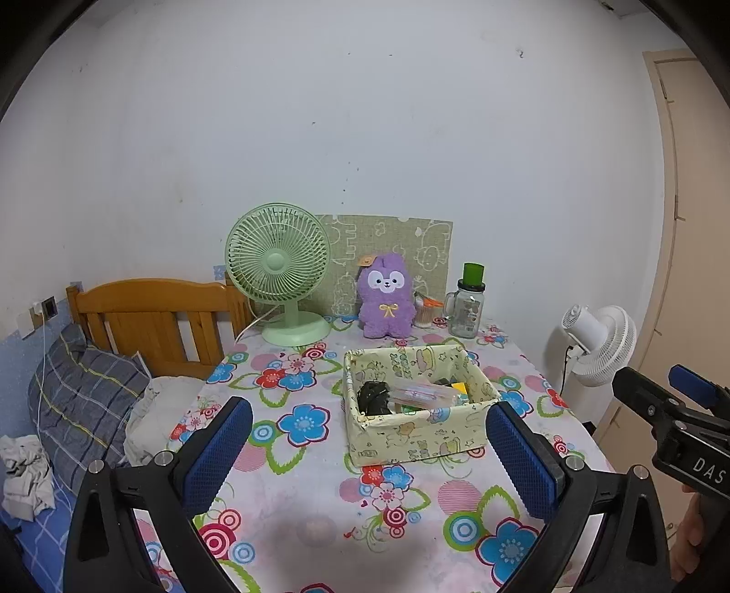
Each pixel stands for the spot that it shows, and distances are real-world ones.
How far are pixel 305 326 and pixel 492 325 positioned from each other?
1.725 ft

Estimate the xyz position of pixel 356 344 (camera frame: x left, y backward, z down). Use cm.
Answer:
(2.7, -65.8, 6.0)

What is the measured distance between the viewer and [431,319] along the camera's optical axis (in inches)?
29.54

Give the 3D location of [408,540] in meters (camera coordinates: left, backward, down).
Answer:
(-0.045, -0.238, 0.246)

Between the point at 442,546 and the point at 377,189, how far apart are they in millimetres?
748

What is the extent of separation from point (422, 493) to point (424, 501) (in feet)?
0.044

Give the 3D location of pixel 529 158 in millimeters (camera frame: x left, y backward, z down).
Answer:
(-486, -637, -480)

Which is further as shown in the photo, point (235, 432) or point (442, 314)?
point (442, 314)

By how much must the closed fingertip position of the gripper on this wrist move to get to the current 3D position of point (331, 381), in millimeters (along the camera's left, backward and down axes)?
(70, -391, 83)

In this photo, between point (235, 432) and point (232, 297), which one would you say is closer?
point (235, 432)

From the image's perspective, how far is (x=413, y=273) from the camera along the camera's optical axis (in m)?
0.776

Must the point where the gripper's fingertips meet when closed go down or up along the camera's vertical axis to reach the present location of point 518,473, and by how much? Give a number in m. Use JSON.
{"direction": "down", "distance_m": 0.019}

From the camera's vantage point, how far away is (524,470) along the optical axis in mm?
73

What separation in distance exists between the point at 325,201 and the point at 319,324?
32.3 cm

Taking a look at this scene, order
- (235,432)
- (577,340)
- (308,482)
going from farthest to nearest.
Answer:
(577,340), (308,482), (235,432)

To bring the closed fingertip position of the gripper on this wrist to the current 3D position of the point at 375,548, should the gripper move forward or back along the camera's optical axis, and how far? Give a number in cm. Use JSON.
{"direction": "forward", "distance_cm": 9.8}

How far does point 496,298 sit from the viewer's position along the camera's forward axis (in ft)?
2.668

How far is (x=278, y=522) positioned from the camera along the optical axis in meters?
0.250

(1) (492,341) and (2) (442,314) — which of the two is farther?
(2) (442,314)

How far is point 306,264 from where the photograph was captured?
538 millimetres

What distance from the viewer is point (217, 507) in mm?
251

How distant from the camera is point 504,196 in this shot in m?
0.689

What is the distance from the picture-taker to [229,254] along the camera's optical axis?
510mm

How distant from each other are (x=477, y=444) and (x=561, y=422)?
0.197 m

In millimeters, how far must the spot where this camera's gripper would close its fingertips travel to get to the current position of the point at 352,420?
193

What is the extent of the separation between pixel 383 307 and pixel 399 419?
0.396m

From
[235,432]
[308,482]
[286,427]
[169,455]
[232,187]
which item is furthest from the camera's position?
[232,187]
